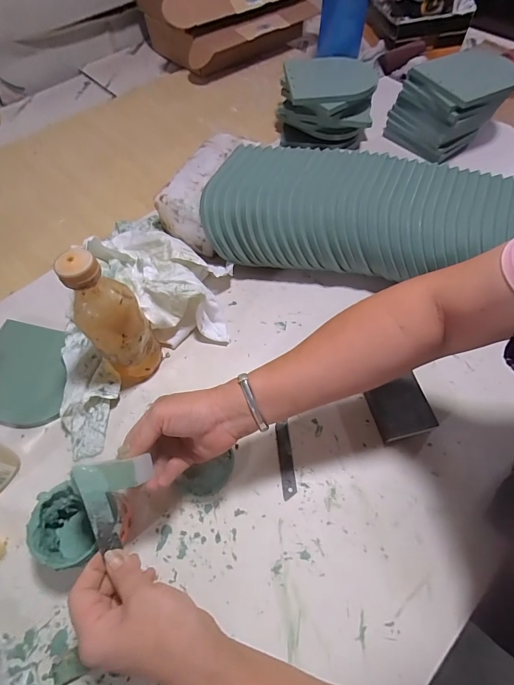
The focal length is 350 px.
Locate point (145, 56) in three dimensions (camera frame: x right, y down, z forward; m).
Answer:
(-0.350, -0.900, 1.098)

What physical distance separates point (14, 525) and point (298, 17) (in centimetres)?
131.2

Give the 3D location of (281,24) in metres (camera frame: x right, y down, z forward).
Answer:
(0.066, -0.864, 0.946)

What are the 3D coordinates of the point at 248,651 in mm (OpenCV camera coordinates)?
(-7, 245, 276)

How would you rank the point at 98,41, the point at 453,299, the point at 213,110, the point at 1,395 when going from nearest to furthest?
the point at 453,299 → the point at 1,395 → the point at 213,110 → the point at 98,41

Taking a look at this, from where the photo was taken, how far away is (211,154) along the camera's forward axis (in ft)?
2.00

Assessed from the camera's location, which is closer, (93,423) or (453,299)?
(453,299)

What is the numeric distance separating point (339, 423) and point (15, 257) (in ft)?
2.12

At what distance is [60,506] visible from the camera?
37.9 cm

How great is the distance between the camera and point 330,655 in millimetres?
349

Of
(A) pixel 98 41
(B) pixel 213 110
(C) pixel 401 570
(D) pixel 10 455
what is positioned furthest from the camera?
(A) pixel 98 41

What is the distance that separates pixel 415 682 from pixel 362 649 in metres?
0.05

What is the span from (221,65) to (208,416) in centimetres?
101.2

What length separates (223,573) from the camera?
38.8cm

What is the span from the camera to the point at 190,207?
0.55 m

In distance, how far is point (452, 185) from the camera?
0.53 m

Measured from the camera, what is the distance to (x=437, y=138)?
0.70m

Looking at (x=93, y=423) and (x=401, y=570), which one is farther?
(x=93, y=423)

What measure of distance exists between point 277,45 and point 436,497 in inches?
47.77

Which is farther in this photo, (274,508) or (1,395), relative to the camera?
(1,395)

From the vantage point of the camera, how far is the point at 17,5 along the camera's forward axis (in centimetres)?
87.3

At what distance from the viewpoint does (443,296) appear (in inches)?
11.41

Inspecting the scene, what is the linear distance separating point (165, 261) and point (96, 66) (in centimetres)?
95.8
